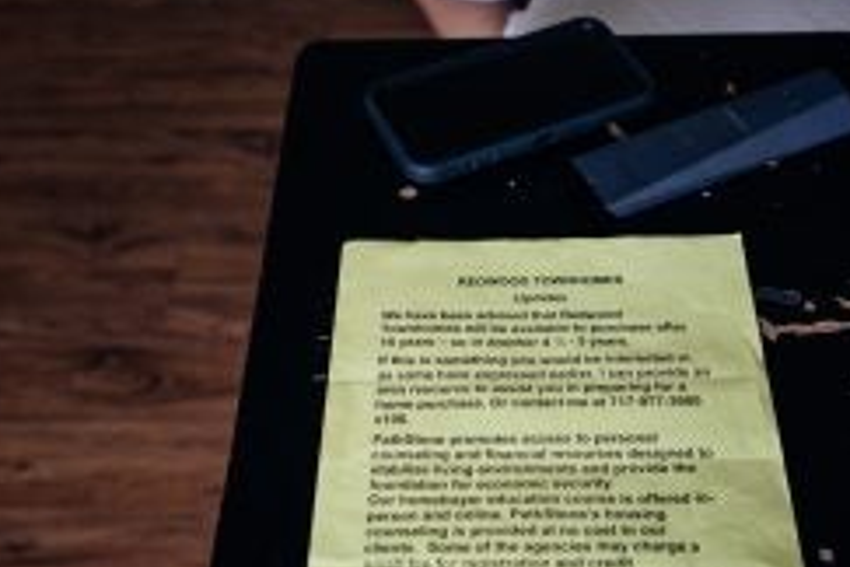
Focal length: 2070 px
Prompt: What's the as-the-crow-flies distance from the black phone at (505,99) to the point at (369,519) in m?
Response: The distance of the black phone at (505,99) from the point at (369,519) is about 0.30 m.

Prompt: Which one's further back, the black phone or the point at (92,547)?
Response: Of the black phone and the point at (92,547), the one sitting further away is the point at (92,547).

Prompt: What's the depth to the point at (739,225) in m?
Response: The camera is separated from the point at (739,225) by 1.33 m.

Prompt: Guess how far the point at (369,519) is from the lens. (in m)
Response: The estimated depth of the point at (369,519) from the camera is 1.21 m.

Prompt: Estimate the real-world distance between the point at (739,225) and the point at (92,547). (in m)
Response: The point at (739,225) and the point at (92,547) are 0.92 m apart.

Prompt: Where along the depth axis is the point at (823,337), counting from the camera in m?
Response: The depth of the point at (823,337) is 1.28 m.

